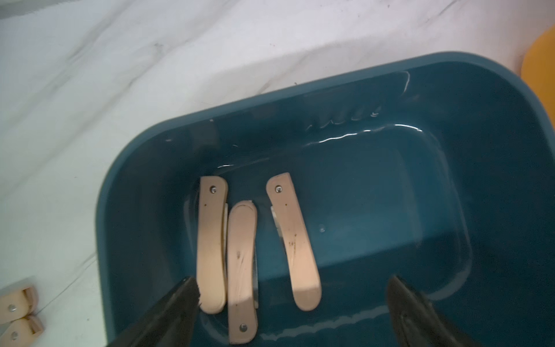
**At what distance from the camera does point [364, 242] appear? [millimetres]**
I'd say 156mm.

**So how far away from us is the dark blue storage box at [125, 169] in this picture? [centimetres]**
10.6cm from the camera.

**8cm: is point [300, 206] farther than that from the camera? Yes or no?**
yes

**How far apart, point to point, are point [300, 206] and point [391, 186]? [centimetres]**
Close to 7.5cm.

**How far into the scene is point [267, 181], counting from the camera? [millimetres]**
161mm.

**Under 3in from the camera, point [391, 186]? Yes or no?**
no

